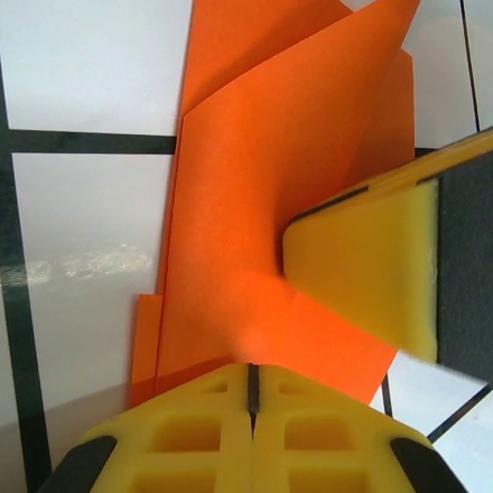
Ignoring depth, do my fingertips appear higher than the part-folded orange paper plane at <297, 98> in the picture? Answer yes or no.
no
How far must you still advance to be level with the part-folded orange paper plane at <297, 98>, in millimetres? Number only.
51
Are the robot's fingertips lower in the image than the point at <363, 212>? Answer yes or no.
yes
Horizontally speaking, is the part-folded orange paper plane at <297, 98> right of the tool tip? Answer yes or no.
yes
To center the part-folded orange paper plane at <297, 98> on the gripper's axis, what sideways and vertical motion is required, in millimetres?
right by 12, up by 51
